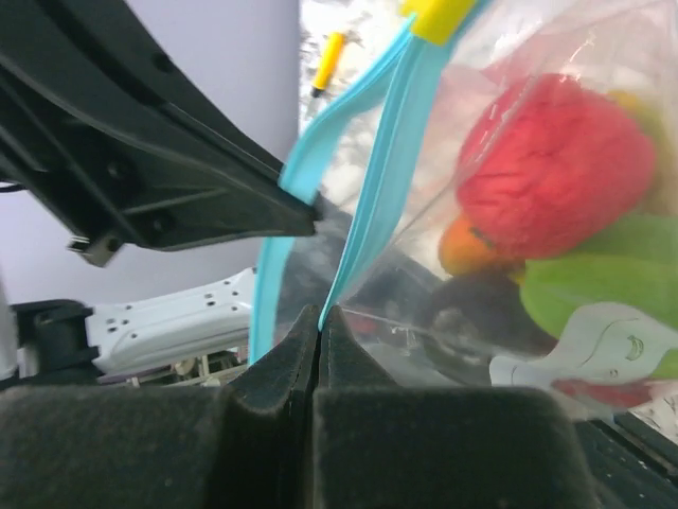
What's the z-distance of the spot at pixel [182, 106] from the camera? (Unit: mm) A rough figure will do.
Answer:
152 mm
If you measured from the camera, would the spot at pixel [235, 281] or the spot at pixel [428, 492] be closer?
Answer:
The spot at pixel [428, 492]
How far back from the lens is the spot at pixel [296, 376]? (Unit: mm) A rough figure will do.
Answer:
82 mm
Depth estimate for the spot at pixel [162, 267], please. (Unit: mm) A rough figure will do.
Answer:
739 mm
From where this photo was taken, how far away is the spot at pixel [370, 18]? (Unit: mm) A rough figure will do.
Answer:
471 mm
